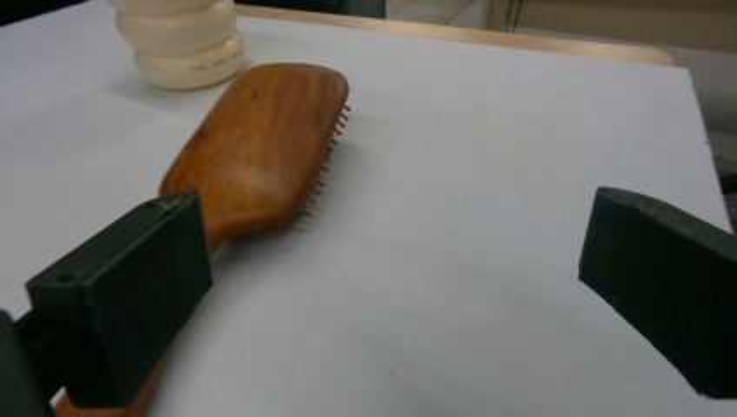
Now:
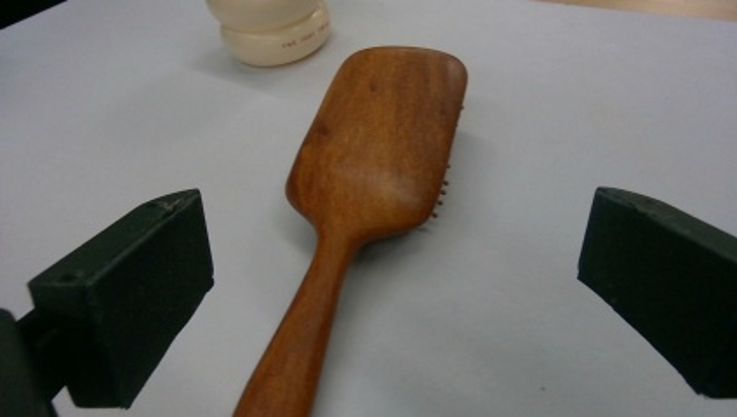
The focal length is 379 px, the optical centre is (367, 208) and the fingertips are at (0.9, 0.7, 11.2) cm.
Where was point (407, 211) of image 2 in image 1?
[269, 203]
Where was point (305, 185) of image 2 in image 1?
[174, 183]
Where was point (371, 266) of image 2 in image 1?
[239, 264]
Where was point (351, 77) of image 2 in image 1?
[238, 88]
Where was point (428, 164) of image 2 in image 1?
[296, 161]
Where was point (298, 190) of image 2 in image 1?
[168, 188]
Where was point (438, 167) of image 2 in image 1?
[307, 165]
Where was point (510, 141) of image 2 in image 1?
[395, 151]
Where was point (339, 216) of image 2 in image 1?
[204, 210]
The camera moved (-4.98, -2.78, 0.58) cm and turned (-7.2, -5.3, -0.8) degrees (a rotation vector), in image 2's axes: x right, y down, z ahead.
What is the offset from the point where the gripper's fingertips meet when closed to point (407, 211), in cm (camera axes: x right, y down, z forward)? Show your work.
Same point in image 1: (269, 203)
Lens distortion: small
Without the rotation = (269, 203) rotated by (7.2, 5.3, 0.8) degrees = (305, 154)
Shift in x = 305 - 407 = -102 px
Pixels from centre = 305 - 367 = -62 px
Depth = (focal length * move right - pixels from centre * move ahead) / shift = (379 * (-4.98) - (-62) * 0.58) / (-102) = (-1887.42 - (-35.96)) / (-102) = -1851.46 / (-102) = 18.2 cm
Right of the camera = (x - centre x) * depth / focal length = (407 - 367) * 18.2 / 379 = 1.9 cm
Down from the camera = (y - centre y) * depth / focal length = (211 - 208) * 18.2 / 379 = 0.1 cm
Offset = (right, down, depth) - fingertips = (1.9, 0.1, 18.2) - (0.9, 0.7, 11.2) = (1.0, -0.6, 7.0) cm
Between the fingers? no
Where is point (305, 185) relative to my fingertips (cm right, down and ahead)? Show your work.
Same point in image 1: (174, 183)
Lens distortion: small
Without the rotation = (174, 183) rotated by (7.2, 5.3, 0.8) degrees = (214, 134)
Shift in x = 214 - 305 = -91 px
Pixels from centre = 214 - 367 = -153 px
Depth = (focal length * move right - pixels from centre * move ahead) / shift = (379 * (-4.98) - (-153) * 0.58) / (-91) = (-1887.42 - (-88.74)) / (-91) = -1798.68 / (-91) = 19.8 cm
Right of the camera = (x - centre x) * depth / focal length = (305 - 367) * 19.8 / 379 = -3.2 cm
Down from the camera = (y - centre y) * depth / focal length = (185 - 208) * 19.8 / 379 = -1.2 cm
Offset = (right, down, depth) - fingertips = (-3.2, -1.2, 19.8) - (0.9, 0.7, 11.2) = (-4.1, -1.9, 8.6) cm
Between the fingers? no
